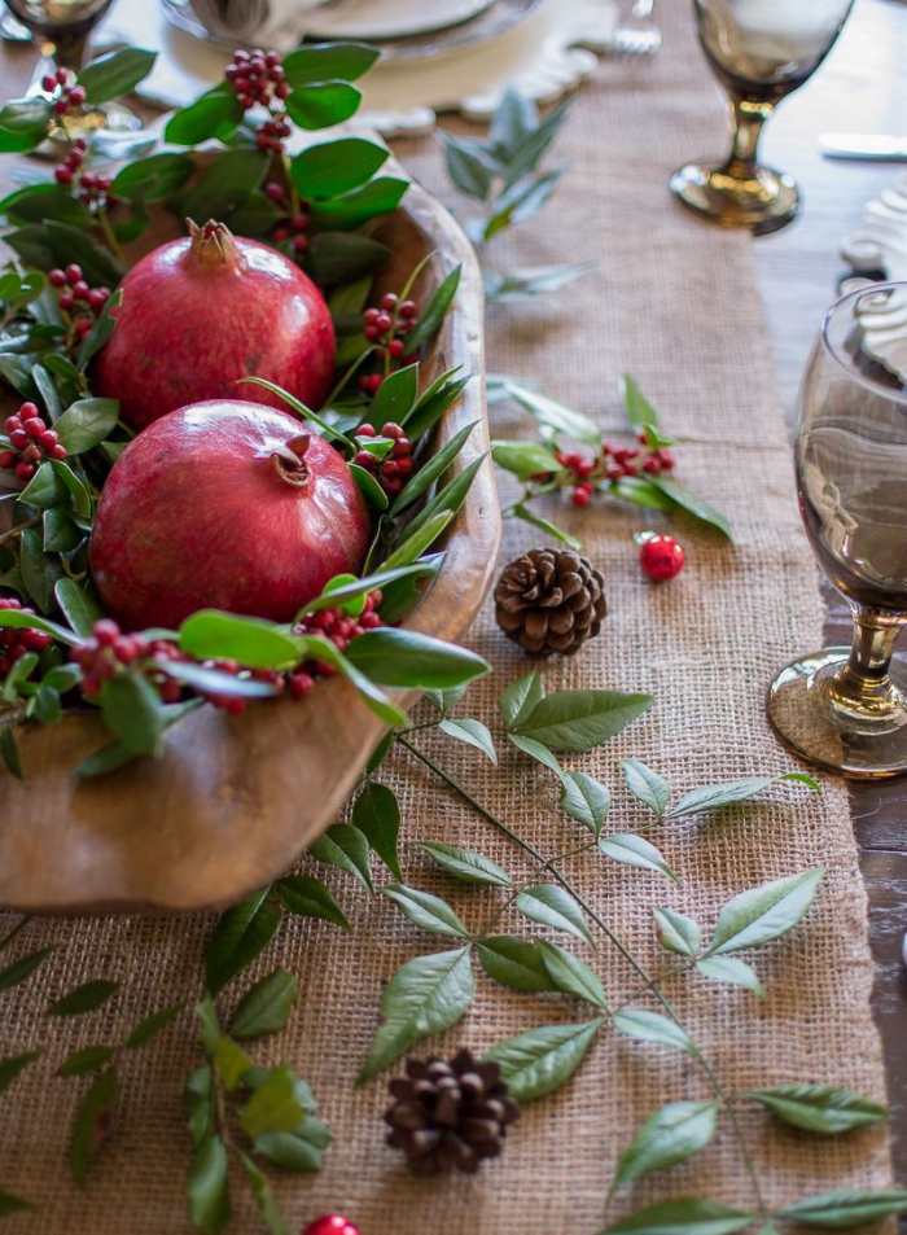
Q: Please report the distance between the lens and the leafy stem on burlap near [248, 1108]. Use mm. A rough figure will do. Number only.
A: 580
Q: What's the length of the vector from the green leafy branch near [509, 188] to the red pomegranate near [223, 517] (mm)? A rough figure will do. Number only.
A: 376
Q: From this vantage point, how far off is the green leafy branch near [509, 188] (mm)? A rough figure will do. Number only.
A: 943
